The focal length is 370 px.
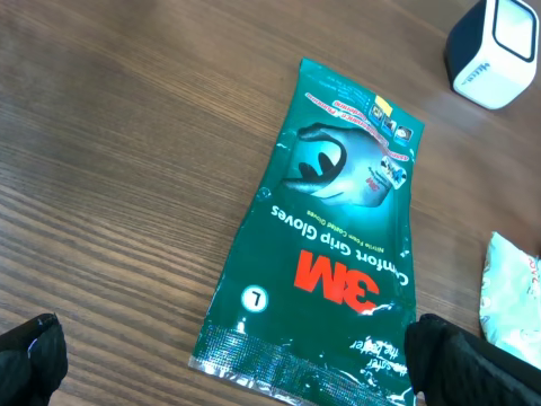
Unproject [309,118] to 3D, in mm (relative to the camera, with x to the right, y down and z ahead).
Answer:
(32, -71, 314)

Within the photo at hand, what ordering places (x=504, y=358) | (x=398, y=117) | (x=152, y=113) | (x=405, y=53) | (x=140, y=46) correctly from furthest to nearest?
(x=405, y=53), (x=398, y=117), (x=140, y=46), (x=152, y=113), (x=504, y=358)

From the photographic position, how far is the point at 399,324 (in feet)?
0.813

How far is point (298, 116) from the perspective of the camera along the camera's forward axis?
1.020 ft

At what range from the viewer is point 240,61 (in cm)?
33.9

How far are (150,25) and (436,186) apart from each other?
0.311 m

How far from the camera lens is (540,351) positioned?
28.4 cm

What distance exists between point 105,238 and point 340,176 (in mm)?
181

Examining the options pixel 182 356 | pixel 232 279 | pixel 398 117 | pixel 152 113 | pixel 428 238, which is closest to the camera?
pixel 182 356

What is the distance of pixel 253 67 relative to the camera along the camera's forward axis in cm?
34.2

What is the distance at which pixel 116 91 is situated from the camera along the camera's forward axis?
0.259 metres

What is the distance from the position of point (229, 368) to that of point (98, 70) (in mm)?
225

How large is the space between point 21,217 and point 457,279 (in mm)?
330

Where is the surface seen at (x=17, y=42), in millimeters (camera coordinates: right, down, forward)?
(-178, -113, 241)

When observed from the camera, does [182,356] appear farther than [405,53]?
No

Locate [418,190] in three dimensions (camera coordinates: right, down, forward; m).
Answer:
(0.141, -0.012, 0.362)

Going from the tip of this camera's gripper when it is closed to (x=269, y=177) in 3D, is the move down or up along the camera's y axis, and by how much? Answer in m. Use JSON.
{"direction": "up", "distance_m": 0.052}

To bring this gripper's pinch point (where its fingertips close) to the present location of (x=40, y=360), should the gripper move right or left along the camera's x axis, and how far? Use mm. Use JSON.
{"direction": "left", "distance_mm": 45}

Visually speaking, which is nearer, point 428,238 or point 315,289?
point 315,289

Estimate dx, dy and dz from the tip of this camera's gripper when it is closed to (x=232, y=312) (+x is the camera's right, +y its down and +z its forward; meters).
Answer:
(-0.013, 0.029, 0.113)

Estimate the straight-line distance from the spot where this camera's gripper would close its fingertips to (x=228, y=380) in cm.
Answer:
12.3

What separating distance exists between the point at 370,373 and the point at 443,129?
321 millimetres

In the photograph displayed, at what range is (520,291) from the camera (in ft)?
1.010

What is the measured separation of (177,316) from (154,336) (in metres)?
0.016

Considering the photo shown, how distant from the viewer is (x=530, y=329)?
29.2 centimetres

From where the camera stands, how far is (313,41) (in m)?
0.413
